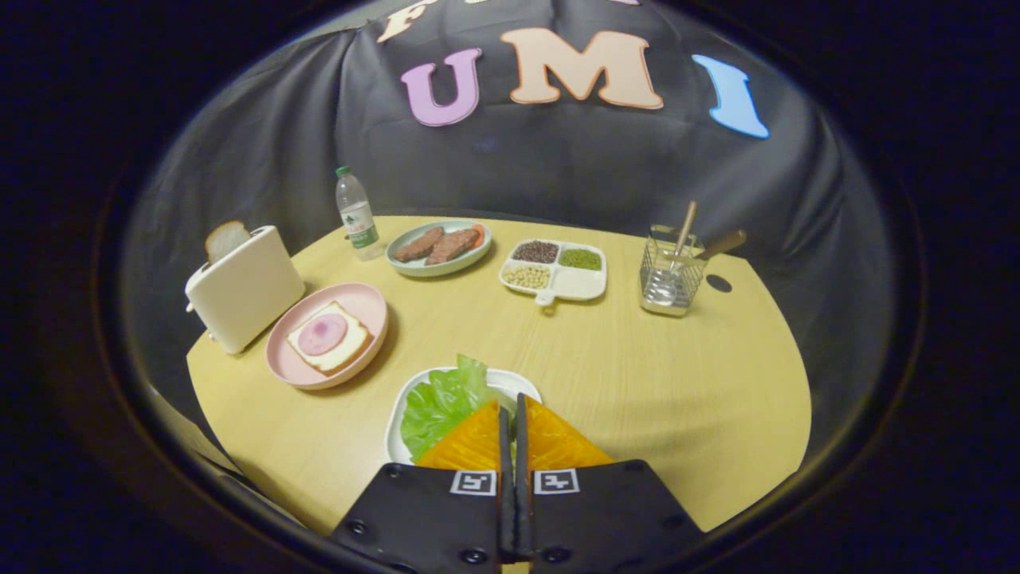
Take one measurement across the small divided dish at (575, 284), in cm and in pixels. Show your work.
Physical size ≈ 16.5 cm
Opposite edges: (499, 272), (606, 272)
Apparent size = 606 − 499 = 107 px
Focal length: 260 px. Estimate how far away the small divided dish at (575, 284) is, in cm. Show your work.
Distance = focal length × physical size ÷ apparent size = 260 × 16.5 ÷ 107 = 40.1 cm
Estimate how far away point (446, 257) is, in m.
0.454
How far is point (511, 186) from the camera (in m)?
0.669
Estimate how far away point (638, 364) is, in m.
0.264
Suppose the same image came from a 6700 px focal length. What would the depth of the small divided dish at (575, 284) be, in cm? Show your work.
Distance = focal length × physical size ÷ apparent size = 6700 × 16.5 ÷ 107 = 1033.2 cm
